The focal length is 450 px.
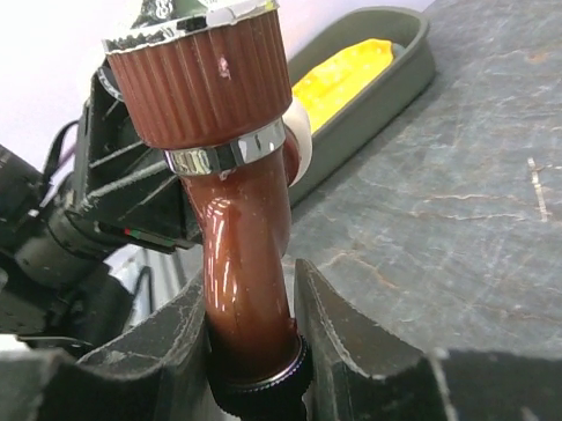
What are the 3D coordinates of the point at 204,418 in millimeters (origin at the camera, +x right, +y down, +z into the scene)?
(-15, 41, 89)

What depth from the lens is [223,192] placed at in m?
0.101

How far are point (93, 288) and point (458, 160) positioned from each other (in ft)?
1.119

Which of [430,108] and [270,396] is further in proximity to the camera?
[430,108]

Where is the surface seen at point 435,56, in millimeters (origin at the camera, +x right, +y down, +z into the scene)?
(189, -189, 553)

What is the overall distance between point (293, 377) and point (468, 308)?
0.816 ft

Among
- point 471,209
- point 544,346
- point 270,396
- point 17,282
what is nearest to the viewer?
point 270,396

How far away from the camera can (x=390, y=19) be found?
1.866 ft

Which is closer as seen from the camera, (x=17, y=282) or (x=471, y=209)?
(x=17, y=282)

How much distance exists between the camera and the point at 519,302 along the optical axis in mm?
293

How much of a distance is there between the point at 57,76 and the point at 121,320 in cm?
38.4

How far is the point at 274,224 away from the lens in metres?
0.107

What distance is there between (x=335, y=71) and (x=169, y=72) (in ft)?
1.897

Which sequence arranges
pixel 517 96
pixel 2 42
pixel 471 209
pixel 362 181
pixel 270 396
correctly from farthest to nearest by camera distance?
pixel 2 42, pixel 362 181, pixel 517 96, pixel 471 209, pixel 270 396

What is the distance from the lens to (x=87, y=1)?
58.1 centimetres

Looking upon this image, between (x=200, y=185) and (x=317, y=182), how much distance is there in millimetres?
423

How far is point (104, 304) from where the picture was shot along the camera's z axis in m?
0.384

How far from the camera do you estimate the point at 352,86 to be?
580 millimetres

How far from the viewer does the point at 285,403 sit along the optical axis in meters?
0.100

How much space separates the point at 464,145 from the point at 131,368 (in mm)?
411

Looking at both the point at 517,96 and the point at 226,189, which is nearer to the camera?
the point at 226,189

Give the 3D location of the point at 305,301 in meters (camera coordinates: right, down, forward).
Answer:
(0.006, 0.022, 0.109)

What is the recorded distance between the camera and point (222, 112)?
9.1cm
